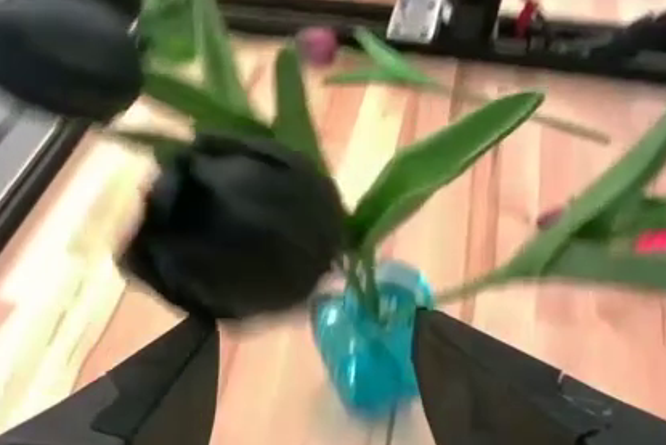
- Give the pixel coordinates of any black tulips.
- (x=227, y=235)
